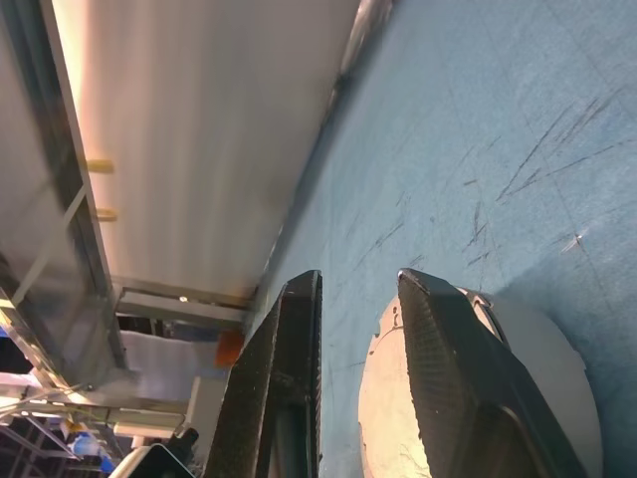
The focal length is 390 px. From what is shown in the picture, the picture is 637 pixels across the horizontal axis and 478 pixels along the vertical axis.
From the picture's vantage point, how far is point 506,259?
170 mm

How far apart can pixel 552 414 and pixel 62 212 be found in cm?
74.9

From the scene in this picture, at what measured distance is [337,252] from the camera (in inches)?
16.61

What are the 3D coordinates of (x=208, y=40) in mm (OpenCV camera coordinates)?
(-146, -281, 543)

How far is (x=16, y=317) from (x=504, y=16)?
2.325 feet

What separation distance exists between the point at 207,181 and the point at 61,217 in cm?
25.3

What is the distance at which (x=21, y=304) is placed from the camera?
1.908 ft

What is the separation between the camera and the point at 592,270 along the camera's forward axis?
0.422ft

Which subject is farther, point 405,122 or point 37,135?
point 37,135

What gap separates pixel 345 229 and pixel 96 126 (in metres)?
0.506

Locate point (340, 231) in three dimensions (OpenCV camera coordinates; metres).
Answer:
(0.030, -0.011, 0.427)

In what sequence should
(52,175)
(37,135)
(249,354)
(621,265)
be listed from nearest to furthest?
(249,354), (621,265), (37,135), (52,175)

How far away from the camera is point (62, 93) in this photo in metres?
0.537

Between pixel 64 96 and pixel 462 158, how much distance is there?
56.2cm

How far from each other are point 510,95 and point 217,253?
0.810m

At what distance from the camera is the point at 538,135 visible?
6.54 inches

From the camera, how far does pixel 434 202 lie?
24.2 centimetres

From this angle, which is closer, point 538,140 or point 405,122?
point 538,140

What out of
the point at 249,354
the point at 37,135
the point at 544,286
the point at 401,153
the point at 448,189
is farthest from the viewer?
the point at 37,135

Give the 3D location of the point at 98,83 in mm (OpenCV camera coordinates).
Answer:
(-331, -244, 597)

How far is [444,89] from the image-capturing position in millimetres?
262

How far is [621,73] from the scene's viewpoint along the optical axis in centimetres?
13.5

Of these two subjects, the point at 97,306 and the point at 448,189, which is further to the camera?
the point at 97,306
